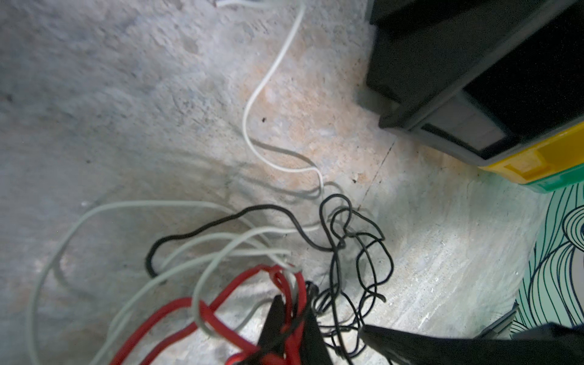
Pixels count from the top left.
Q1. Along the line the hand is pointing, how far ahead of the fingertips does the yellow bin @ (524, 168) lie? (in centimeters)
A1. Roughly 9.8 cm.

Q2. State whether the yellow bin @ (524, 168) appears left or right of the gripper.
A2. Right.

